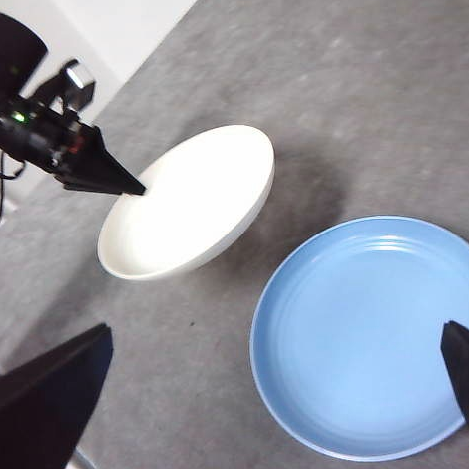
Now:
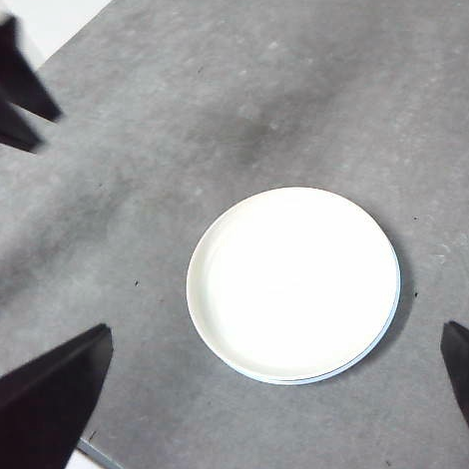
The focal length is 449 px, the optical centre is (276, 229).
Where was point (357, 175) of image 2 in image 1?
[441, 181]
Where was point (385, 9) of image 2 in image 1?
out of view
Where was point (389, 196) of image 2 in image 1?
out of view
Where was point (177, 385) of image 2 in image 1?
[233, 447]
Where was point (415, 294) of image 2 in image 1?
out of view
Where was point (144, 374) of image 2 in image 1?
[199, 431]
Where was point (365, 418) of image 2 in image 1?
out of view
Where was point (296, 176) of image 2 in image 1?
[366, 189]
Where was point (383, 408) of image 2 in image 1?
out of view
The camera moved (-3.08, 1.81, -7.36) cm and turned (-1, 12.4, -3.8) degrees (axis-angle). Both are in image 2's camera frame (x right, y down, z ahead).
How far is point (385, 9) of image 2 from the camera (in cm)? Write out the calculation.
In image 1: out of view, so can't triangulate
Depth by eye ≈ 68.1 cm
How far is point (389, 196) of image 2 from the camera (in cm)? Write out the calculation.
In image 1: out of view, so can't triangulate
Depth by eye ≈ 49.3 cm
